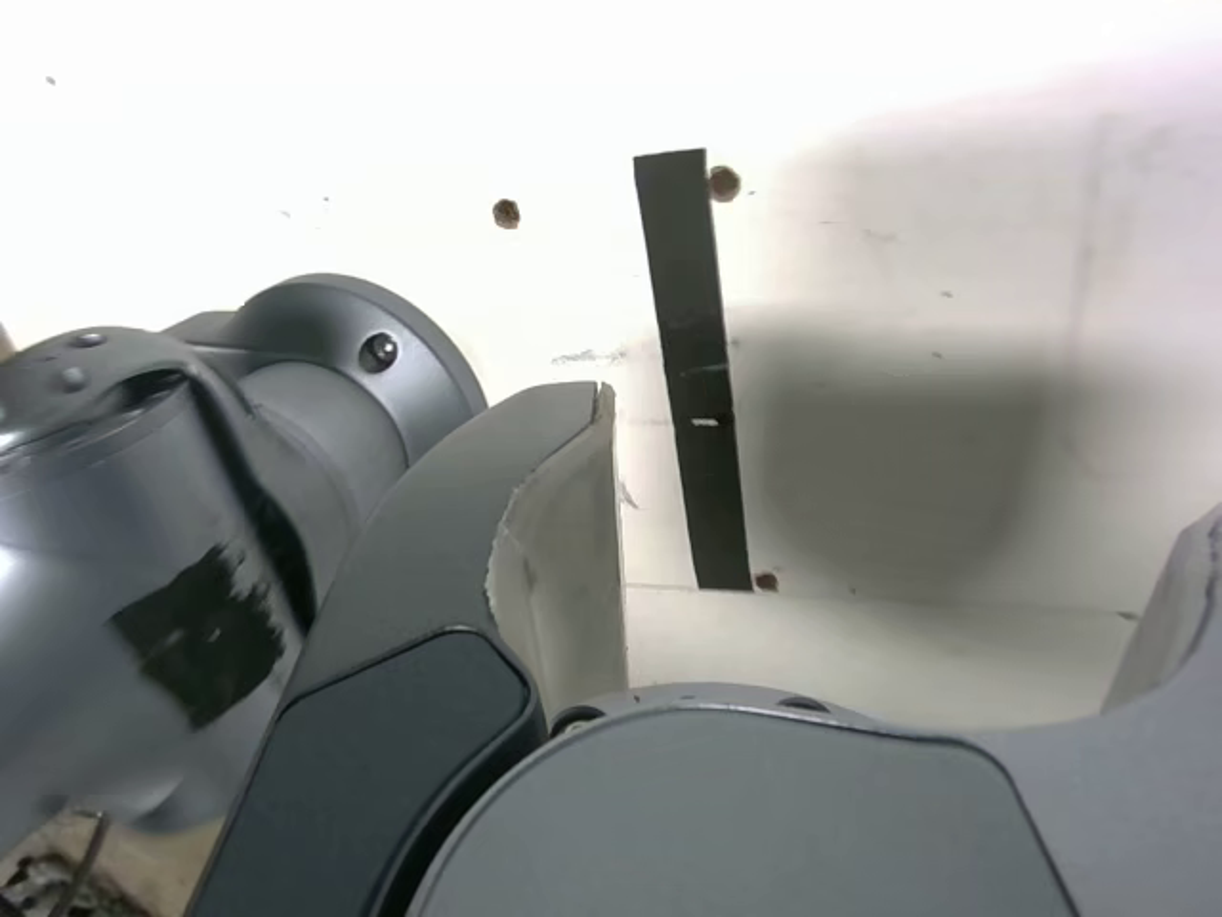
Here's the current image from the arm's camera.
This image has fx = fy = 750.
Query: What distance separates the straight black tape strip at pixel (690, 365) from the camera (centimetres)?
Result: 22.8 cm
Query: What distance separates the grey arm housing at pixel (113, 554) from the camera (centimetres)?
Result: 15.5 cm
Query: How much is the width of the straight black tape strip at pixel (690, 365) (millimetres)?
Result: 19 mm
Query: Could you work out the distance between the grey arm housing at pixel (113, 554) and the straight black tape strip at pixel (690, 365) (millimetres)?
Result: 156 mm
